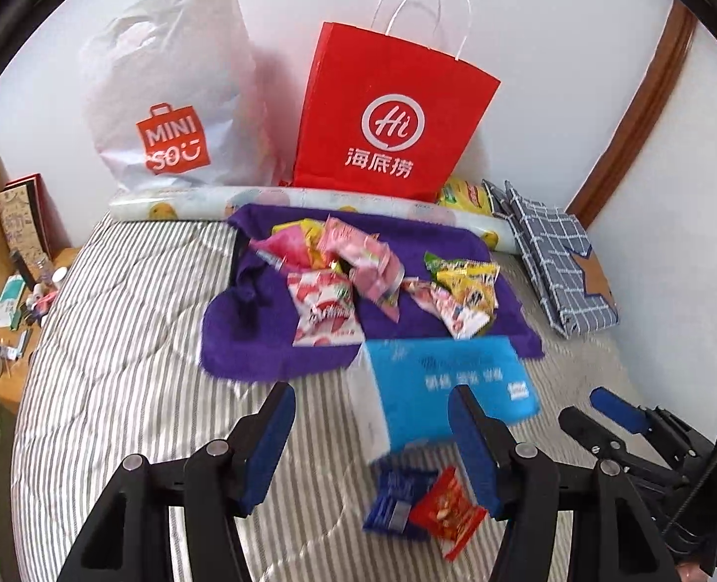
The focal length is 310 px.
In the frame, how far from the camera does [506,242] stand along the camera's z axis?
1.604 feet

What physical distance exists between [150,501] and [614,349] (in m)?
0.671

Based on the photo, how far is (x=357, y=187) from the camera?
1.433 feet

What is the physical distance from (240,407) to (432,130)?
0.404 m

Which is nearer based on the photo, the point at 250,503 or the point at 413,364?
the point at 250,503

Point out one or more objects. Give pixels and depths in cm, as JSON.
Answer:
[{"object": "bed", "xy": [118, 351], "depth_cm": 21.7}]

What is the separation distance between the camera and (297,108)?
0.419 metres

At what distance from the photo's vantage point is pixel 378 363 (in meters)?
0.220

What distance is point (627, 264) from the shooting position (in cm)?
51.2

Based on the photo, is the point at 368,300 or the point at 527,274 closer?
the point at 368,300

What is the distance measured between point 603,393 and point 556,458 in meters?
0.134

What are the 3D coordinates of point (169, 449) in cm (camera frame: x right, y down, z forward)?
(-15.0, 11.9, 18.0)

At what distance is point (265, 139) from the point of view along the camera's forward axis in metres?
0.369

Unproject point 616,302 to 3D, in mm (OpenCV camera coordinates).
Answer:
(619, 14, 538)

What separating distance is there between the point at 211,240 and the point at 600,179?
0.834m

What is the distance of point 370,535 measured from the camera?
174 mm

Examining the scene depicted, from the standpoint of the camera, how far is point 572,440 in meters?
0.268

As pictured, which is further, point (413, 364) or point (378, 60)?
point (378, 60)
